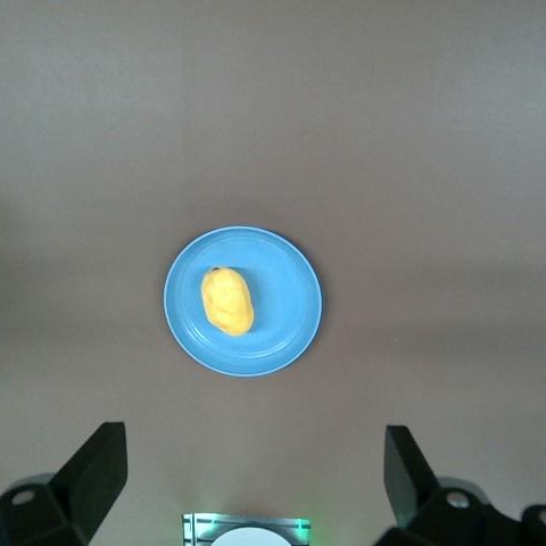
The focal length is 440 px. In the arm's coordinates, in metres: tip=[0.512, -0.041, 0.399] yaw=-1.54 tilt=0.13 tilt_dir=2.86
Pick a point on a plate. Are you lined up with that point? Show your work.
Plate: pixel (281, 279)
Spot straight below the gripper: (288, 248)
Gap right in the picture ≈ -0.010 m
Gap up in the picture ≈ -0.042 m
Picture right, in the arm's axes = (cos(yaw), sin(yaw)) = (cos(-1.54), sin(-1.54)) = (0.031, -1.000)
Picture up, in the arm's axes = (-sin(yaw), cos(yaw)) = (1.000, 0.031)
Move = gap right · picture right + gap up · picture up = -0.010 · (0.031, -1.000) + (-0.042) · (1.000, 0.031) = (-0.042, 0.009) m
Goal = tip + move = (0.512, -0.041) + (-0.042, 0.009) = (0.470, -0.032) m
Length of the move = √((-0.042)² + 0.009²) = 0.043 m
Lined up (within 0.02 m)? 0.043 ≥ 0.02, so no
